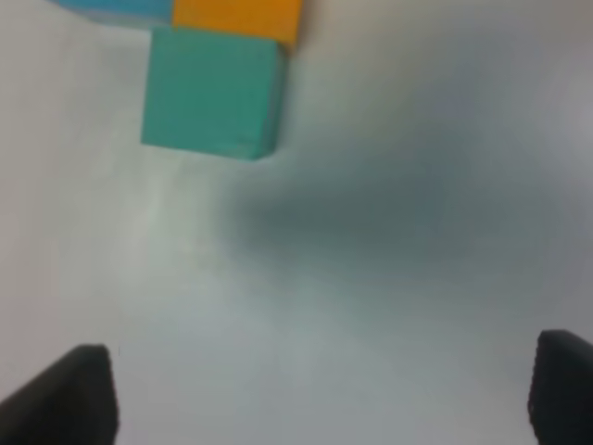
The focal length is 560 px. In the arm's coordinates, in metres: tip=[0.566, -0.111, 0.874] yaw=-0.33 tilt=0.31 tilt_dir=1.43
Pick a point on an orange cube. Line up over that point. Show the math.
Orange cube: pixel (235, 19)
Where the gripper would land: (311, 274)
Error right in the picture ≈ -0.024 m
Error up in the picture ≈ 0.087 m
Picture right, in the arm's axes = (cos(yaw), sin(yaw)) = (cos(-0.33), sin(-0.33)) = (0.946, -0.324)
Picture up, in the arm's axes = (-sin(yaw), cos(yaw)) = (0.324, 0.946)
Move = error right · picture right + error up · picture up = -0.024 · (0.946, -0.324) + 0.087 · (0.324, 0.946) = (0.005, 0.090) m
Target = tip + move = (0.566, -0.111) + (0.005, 0.090) = (0.571, -0.021) m
Length of the move = √(0.005² + 0.090²) = 0.090 m
Lined up already (within 0.02 m)? 0.090 ≥ 0.02, so no
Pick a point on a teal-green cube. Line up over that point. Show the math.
Teal-green cube: pixel (211, 91)
Where the gripper would land: (311, 274)
Error right in the picture ≈ -0.032 m
Error up in the picture ≈ 0.066 m
Picture right, in the arm's axes = (cos(yaw), sin(yaw)) = (cos(-0.33), sin(-0.33)) = (0.946, -0.324)
Picture up, in the arm's axes = (-sin(yaw), cos(yaw)) = (0.324, 0.946)
Move = error right · picture right + error up · picture up = -0.032 · (0.946, -0.324) + 0.066 · (0.324, 0.946) = (-0.009, 0.073) m
Target = tip + move = (0.566, -0.111) + (-0.009, 0.073) = (0.557, -0.038) m
Length of the move = √((-0.009)² + 0.073²) = 0.074 m
Lined up already (within 0.02 m)? 0.074 ≥ 0.02, so no
